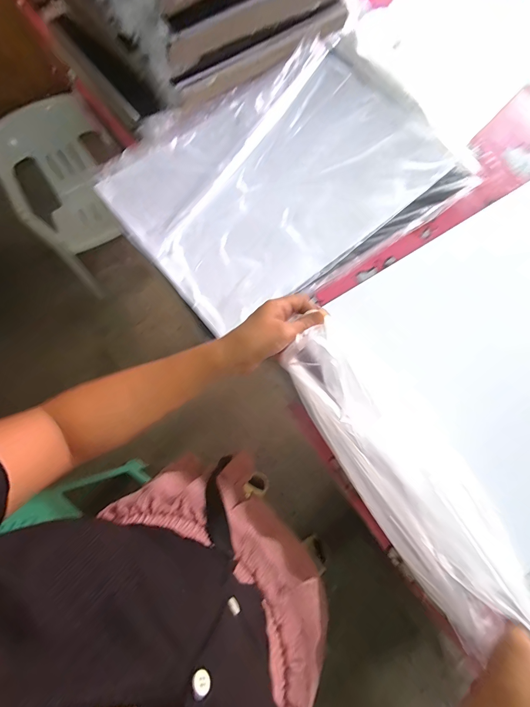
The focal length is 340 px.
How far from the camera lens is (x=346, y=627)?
3.452 feet

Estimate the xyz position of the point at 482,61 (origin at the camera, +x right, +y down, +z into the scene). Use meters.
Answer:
(0.436, -0.586, 0.673)

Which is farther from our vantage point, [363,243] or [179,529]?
[363,243]

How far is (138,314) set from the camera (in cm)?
151.3

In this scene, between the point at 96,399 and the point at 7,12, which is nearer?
the point at 96,399

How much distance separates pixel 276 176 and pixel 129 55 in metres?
0.31

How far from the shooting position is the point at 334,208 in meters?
0.56

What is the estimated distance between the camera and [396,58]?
65.9 centimetres

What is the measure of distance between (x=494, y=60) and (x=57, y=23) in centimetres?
93.0

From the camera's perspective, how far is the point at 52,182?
1289 millimetres

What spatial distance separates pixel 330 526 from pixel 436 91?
1225 millimetres

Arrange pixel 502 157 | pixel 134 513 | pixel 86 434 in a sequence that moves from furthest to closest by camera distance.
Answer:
pixel 502 157 > pixel 134 513 > pixel 86 434

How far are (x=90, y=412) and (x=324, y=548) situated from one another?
1.09m

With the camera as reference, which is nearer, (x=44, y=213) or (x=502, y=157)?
(x=502, y=157)

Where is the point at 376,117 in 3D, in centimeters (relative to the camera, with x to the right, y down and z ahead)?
(19.6, -41.7, 59.2)

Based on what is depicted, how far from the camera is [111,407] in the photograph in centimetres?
33.4

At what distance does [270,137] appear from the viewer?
608 millimetres

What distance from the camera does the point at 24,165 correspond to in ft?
4.01

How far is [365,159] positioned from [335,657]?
4.405 ft

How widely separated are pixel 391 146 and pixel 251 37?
31.2cm

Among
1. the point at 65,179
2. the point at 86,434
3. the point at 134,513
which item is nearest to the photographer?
the point at 86,434

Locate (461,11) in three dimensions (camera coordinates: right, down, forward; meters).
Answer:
(0.423, -0.733, 0.720)

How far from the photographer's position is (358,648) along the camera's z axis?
3.272ft
